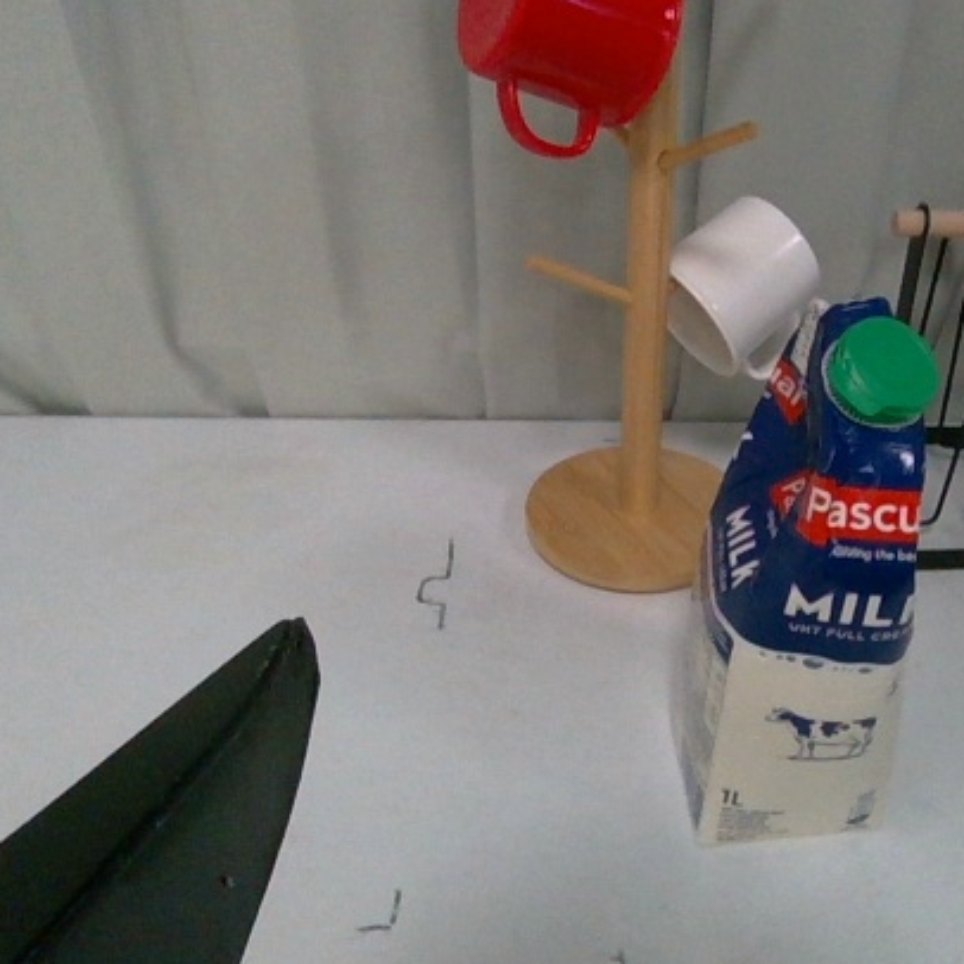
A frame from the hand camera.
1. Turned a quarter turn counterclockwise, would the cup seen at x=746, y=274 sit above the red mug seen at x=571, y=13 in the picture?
yes
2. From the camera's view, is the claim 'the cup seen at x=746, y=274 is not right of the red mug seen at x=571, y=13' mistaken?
yes
